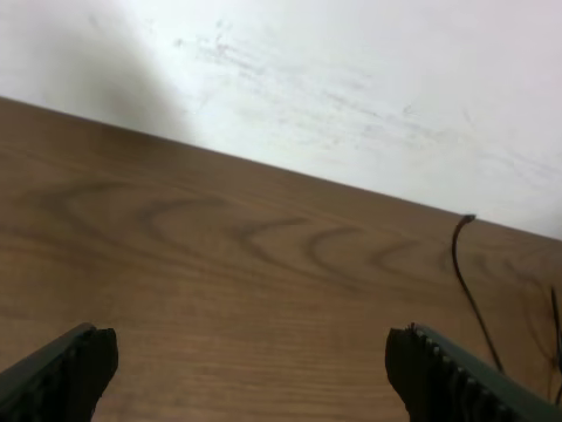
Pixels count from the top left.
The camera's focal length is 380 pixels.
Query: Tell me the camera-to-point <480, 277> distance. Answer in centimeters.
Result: Approximately 63.0 centimeters.
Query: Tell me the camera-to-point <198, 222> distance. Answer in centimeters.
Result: Approximately 41.8 centimeters.
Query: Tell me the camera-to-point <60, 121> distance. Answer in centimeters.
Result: Approximately 38.1 centimeters.
